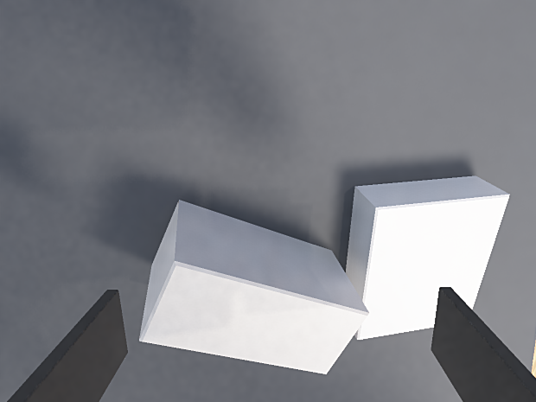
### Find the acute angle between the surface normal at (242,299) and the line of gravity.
roughly 0 degrees

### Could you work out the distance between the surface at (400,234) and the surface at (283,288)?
roughly 58 millimetres

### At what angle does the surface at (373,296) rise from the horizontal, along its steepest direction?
roughly 0 degrees

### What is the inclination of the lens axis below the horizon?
roughly 62 degrees

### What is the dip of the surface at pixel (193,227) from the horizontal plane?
roughly 90 degrees

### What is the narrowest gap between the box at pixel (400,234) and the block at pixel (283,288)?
roughly 8 millimetres

